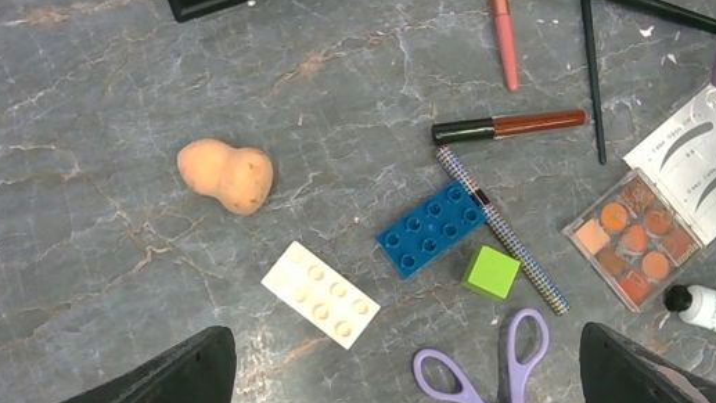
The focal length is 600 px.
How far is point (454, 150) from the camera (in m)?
0.385
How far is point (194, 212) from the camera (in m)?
0.362
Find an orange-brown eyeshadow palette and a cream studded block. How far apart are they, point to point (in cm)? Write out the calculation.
Orange-brown eyeshadow palette: pixel (633, 243), depth: about 38.2 cm
Cream studded block: pixel (321, 294), depth: about 34.6 cm
Offset in the image plane: about 19.6 cm
Depth offset = 38.2 - 34.6 = 3.6 cm
Straight-line distance = sqrt(offset in the image plane^2 + depth offset^2) = sqrt(19.6^2 + 3.6^2) = 19.9 cm
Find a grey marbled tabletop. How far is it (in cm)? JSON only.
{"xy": [24, 97], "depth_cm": 35.9}
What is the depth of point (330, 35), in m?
0.385
